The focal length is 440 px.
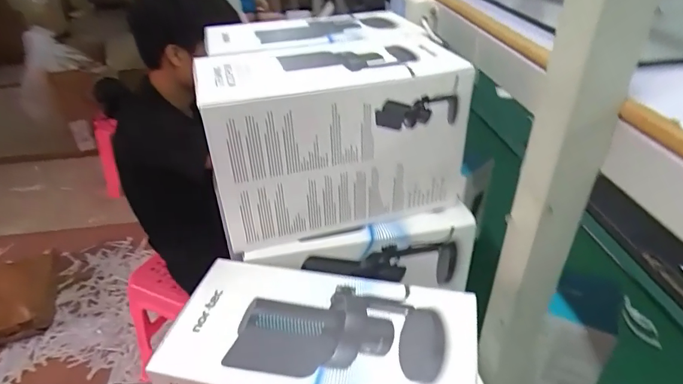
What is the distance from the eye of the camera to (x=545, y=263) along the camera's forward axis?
1.199 ft

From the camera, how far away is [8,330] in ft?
5.88

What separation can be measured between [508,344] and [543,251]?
0.12 metres

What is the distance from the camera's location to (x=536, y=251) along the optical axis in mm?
360

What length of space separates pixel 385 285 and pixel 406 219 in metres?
0.10

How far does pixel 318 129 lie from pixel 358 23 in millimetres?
205

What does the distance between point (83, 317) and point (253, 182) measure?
190.3cm

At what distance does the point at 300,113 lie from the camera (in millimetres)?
350

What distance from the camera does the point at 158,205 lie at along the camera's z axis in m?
1.34

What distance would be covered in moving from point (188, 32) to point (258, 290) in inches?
35.87

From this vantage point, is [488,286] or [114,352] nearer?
[488,286]

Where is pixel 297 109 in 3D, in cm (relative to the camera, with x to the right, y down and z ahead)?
(-3.4, -6.5, 34.8)

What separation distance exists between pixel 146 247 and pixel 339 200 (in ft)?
6.75

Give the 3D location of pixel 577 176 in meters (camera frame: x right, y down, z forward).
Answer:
(0.172, -0.011, 0.316)

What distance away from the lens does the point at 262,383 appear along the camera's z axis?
0.31 m

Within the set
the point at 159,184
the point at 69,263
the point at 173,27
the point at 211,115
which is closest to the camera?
the point at 211,115

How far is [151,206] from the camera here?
4.421 ft

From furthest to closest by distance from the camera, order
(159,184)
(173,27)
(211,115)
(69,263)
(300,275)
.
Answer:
(69,263) → (159,184) → (173,27) → (300,275) → (211,115)

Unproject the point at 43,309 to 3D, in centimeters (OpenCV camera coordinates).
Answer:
(-128.1, 50.6, 193.1)

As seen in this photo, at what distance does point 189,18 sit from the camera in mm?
1069

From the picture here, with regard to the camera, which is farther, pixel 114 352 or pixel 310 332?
pixel 114 352

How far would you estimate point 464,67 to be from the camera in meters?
0.37

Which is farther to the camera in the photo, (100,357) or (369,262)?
(100,357)
